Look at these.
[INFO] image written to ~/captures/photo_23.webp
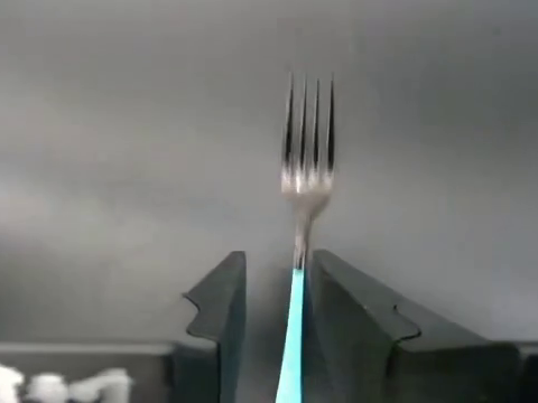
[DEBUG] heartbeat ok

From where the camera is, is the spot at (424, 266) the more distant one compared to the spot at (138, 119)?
Nope
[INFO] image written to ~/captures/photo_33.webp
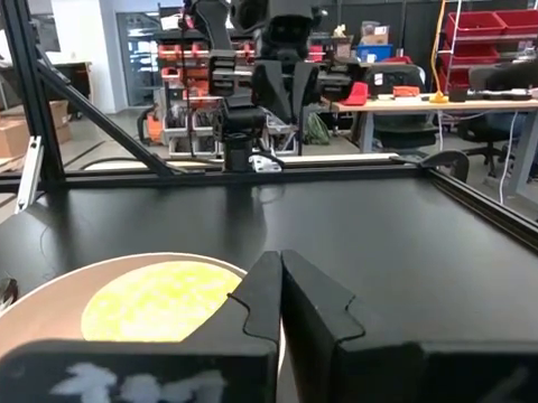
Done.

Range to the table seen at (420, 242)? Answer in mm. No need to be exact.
472 mm
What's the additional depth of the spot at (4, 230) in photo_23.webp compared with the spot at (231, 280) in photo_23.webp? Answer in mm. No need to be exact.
97 mm
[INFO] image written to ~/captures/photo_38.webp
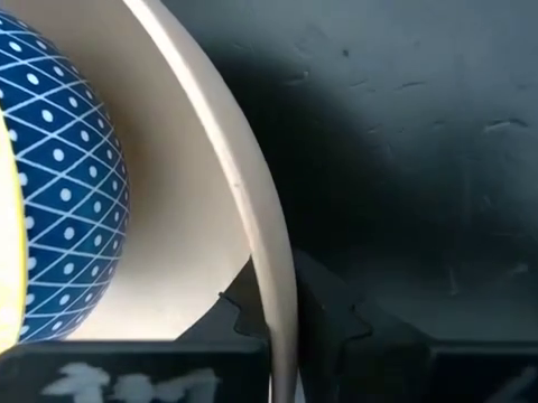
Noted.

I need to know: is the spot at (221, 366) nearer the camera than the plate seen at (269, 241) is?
Yep
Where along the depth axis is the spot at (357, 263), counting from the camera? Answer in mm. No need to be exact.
134 mm
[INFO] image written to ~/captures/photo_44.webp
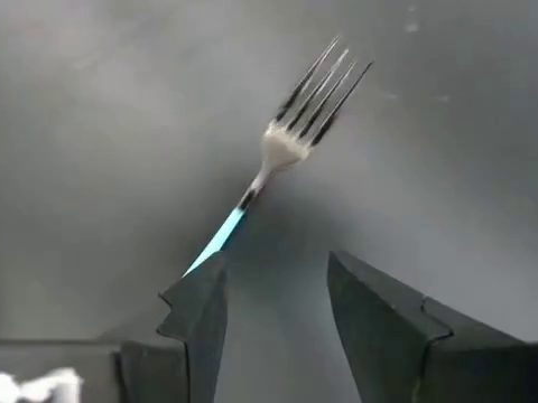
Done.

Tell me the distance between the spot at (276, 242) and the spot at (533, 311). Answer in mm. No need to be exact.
116 mm
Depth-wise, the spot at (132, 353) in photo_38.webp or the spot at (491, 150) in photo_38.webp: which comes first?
The spot at (132, 353) in photo_38.webp
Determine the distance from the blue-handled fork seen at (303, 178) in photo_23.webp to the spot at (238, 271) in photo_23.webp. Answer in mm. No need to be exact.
81 mm
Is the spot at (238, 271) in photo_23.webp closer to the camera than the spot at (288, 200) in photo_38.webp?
Yep
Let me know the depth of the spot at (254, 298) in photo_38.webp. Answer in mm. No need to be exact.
72 mm
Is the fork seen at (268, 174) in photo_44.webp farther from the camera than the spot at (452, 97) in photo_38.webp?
Yep
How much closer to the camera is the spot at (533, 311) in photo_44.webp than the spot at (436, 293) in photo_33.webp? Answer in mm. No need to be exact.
205 mm
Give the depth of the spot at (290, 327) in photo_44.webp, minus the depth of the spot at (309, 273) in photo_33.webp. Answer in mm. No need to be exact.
74 mm
